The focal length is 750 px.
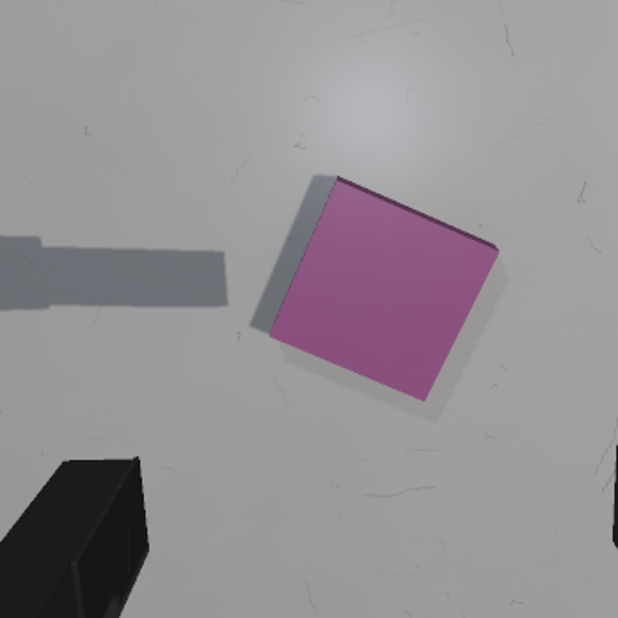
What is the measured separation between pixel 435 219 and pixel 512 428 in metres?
0.08

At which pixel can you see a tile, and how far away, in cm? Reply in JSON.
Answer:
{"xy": [382, 290], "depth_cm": 23.0}

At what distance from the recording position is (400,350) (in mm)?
235

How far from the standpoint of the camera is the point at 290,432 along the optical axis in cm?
25.7

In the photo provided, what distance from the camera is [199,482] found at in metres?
0.27

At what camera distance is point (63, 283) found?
9.73 inches

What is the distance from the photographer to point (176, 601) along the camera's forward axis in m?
0.28

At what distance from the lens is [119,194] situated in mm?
237

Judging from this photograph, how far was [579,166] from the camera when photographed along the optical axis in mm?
223

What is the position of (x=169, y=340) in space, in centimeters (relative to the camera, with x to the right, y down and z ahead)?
(-4.5, 1.0, 25.0)

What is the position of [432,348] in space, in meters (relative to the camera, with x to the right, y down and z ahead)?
(0.038, 0.012, 0.234)

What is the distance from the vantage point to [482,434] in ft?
0.83
